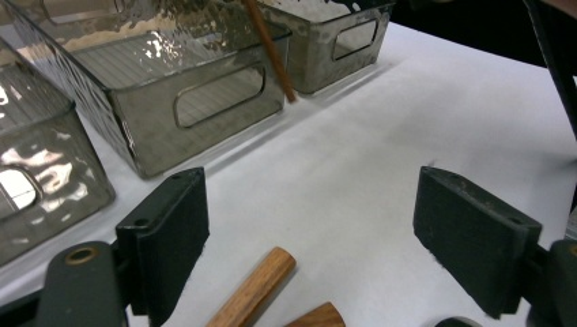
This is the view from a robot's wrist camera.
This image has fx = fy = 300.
Operator: Pixel <438, 213> and pixel <176, 150>: which is further from the camera? Format: JSON
Robot: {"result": "pixel <176, 150>"}
Operator: Does pixel <61, 164> lie beyond 8.4 centimeters of the camera? Format: JSON
Robot: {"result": true}
Operator: distance camera pixel <362, 176>
[centimeters] No need to be exact. Format: JSON
Robot: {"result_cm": 24}
